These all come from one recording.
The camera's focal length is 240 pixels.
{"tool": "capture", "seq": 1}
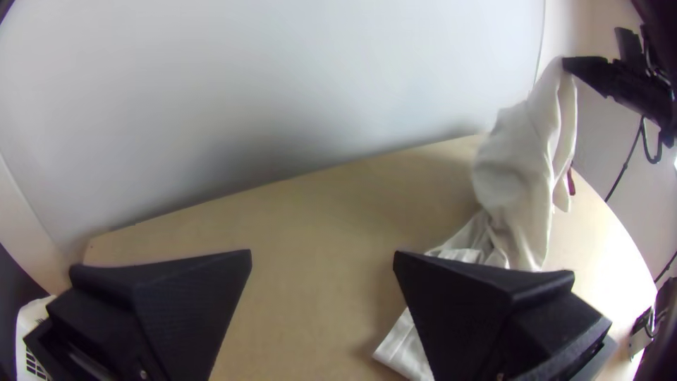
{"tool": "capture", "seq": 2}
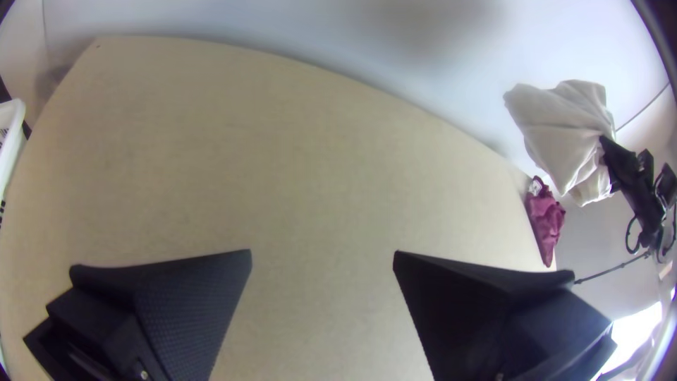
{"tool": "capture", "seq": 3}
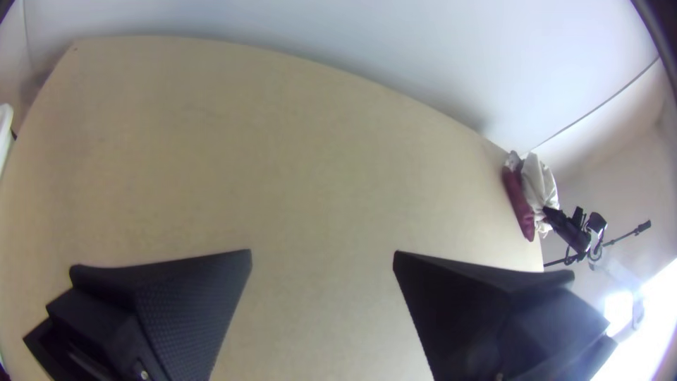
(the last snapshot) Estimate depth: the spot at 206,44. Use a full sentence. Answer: The camera's distance to the spot at 206,44 comes out to 27.8cm.
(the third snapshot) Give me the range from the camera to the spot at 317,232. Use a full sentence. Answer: By my estimate, the spot at 317,232 is 24.9cm from the camera.
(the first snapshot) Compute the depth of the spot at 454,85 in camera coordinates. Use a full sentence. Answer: The picture puts the spot at 454,85 at a depth of 54.7cm.
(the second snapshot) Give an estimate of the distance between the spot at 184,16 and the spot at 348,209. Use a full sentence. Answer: The distance of the spot at 184,16 from the spot at 348,209 is about 43.3cm.
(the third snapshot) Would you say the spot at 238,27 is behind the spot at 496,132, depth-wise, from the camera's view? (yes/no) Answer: no
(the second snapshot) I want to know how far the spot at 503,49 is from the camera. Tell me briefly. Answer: From the lens, the spot at 503,49 is about 32.5cm away.
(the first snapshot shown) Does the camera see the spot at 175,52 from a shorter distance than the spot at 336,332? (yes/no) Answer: no
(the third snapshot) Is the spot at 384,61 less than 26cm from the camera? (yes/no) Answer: no
